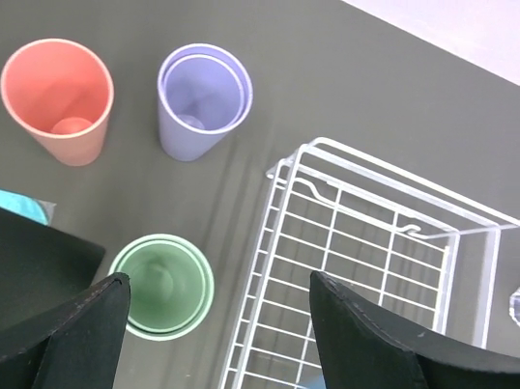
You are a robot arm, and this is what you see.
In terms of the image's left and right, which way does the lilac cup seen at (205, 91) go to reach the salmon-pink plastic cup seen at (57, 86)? left
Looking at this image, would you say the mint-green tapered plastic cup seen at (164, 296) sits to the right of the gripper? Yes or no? No.
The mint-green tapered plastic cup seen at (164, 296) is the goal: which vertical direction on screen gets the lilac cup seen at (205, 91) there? down
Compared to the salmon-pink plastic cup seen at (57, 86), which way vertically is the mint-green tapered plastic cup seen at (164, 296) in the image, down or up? down
